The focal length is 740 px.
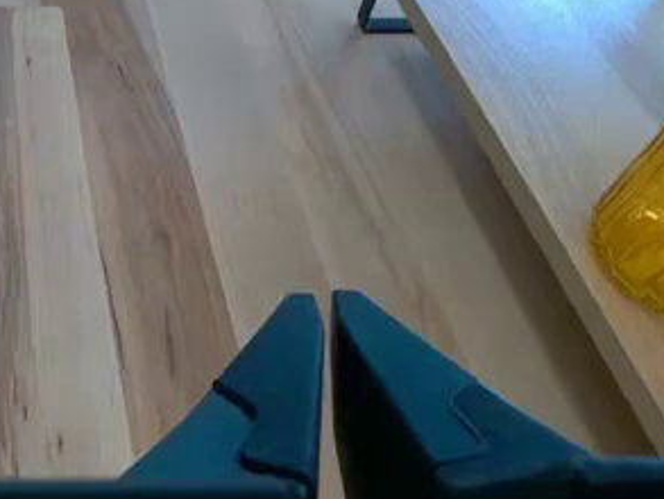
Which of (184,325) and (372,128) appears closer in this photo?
(184,325)

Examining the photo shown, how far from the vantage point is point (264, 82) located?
0.359 metres

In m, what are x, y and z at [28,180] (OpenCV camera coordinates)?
(-0.123, -0.028, 0.286)

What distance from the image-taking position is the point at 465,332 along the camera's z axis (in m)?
0.306

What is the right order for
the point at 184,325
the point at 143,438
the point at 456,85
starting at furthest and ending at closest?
the point at 456,85 > the point at 184,325 > the point at 143,438

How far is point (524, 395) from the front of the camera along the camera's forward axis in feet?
0.973

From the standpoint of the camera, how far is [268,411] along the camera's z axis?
7.0cm

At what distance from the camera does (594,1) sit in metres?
0.401

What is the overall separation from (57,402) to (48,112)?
0.443 ft

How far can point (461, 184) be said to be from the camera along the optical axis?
1.165 ft

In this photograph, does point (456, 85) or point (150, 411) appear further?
point (456, 85)

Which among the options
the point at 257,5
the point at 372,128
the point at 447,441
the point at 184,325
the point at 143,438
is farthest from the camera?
the point at 257,5

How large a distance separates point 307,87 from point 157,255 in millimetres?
128

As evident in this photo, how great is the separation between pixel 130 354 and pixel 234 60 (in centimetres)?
17.1

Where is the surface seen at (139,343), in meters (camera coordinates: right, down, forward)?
(-0.069, 0.034, 0.261)

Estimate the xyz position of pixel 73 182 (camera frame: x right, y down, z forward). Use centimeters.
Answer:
(-10.6, -2.7, 29.2)

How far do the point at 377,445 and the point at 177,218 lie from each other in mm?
232

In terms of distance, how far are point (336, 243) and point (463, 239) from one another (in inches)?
2.38

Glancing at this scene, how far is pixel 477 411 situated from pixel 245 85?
0.303 metres

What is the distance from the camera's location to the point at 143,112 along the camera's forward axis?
325 millimetres

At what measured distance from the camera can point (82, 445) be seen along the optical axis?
23.5cm

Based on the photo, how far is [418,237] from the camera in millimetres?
328

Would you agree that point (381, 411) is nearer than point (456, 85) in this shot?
Yes
